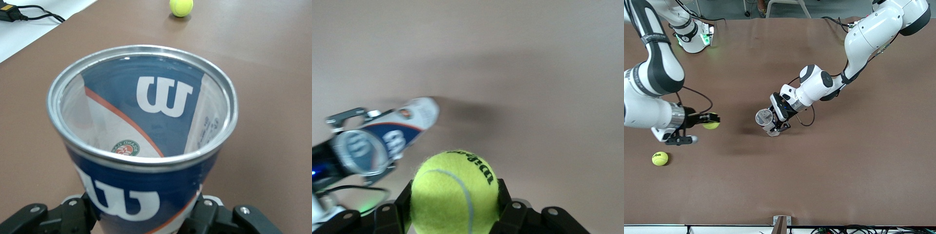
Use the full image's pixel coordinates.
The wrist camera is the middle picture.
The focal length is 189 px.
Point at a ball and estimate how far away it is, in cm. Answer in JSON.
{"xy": [455, 192], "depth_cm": 11.9}
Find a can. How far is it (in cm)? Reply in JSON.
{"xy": [385, 138], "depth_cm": 29.0}
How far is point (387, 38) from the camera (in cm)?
43.2
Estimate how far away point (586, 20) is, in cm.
28.2
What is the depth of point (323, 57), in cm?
54.1
